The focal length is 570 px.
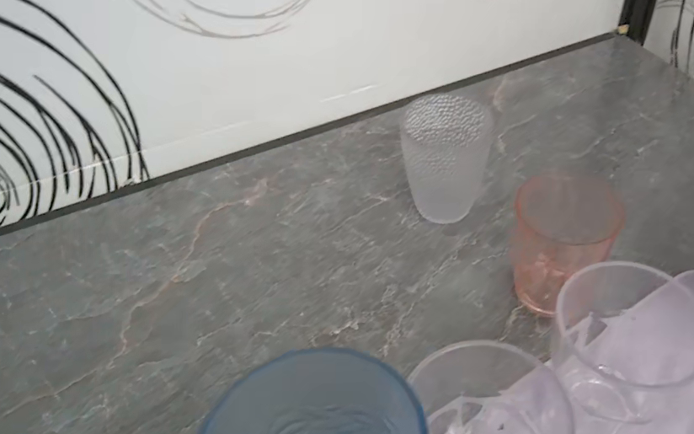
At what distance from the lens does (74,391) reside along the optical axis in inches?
15.70

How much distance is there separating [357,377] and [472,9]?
1.717 ft

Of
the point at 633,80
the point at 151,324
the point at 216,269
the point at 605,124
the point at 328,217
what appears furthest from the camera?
the point at 633,80

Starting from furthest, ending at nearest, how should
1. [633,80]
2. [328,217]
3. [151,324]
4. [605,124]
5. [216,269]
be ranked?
[633,80] → [605,124] → [328,217] → [216,269] → [151,324]

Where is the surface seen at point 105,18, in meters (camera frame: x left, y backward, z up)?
(0.188, -0.525, 0.143)

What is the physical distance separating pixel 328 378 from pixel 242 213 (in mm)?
303

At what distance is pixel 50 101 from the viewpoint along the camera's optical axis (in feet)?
1.768

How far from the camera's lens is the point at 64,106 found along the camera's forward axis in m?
0.545

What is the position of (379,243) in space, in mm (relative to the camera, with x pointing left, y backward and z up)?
(-29, -475, -23)

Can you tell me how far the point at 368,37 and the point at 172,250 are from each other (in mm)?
288

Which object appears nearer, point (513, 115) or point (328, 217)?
point (328, 217)

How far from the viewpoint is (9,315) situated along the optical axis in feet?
1.488

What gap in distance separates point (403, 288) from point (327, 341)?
0.072 metres

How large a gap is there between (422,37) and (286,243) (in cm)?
28.8

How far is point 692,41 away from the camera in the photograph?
0.687 m

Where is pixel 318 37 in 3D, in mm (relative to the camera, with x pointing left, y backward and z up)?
(22, -599, 159)

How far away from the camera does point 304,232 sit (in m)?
0.492

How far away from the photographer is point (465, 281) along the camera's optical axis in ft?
1.431

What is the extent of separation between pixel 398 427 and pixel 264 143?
437mm

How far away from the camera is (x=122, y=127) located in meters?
0.570

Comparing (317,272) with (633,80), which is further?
(633,80)

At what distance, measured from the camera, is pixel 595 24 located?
0.732m

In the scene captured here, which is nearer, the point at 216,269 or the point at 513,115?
the point at 216,269
